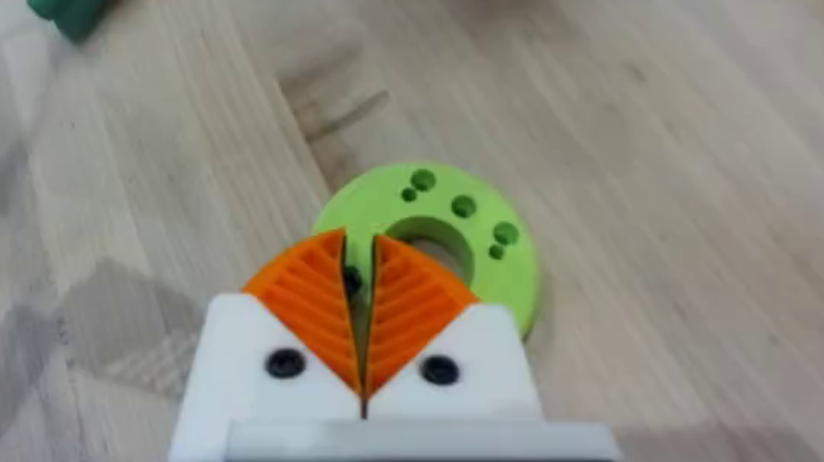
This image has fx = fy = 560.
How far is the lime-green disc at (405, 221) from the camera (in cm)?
20.8
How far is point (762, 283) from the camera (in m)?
0.214
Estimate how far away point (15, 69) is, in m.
0.317
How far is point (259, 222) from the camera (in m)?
0.259
